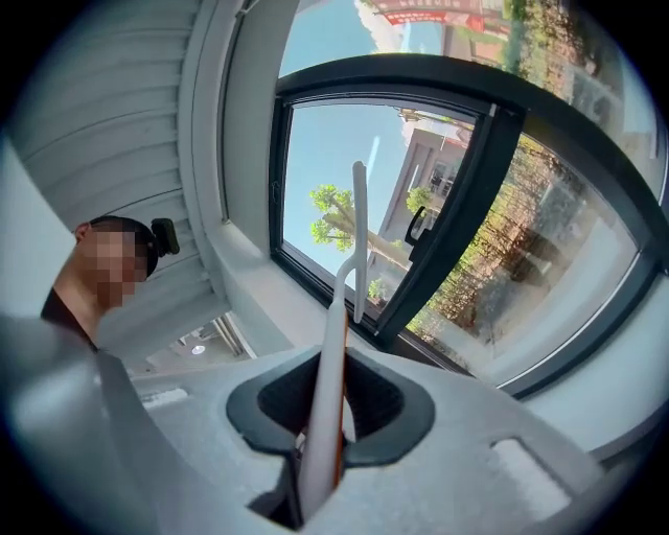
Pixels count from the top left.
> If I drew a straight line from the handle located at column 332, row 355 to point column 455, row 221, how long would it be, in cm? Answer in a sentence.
The 3D distance between the handle located at column 332, row 355 and point column 455, row 221 comes to 42.0 centimeters.
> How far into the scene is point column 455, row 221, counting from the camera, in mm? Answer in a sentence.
Point column 455, row 221 sits 330 millimeters from the camera.
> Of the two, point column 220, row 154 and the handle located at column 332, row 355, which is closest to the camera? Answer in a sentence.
Looking at point column 220, row 154 and the handle located at column 332, row 355, the camera sits closer to the handle located at column 332, row 355.
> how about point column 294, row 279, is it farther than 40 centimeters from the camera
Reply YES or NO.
YES
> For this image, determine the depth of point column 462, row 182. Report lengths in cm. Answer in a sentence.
From where the picture was taken, point column 462, row 182 is about 28.1 centimeters away.
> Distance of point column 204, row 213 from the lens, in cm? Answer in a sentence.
Relative to the camera, point column 204, row 213 sits at a depth of 107.0 centimeters.
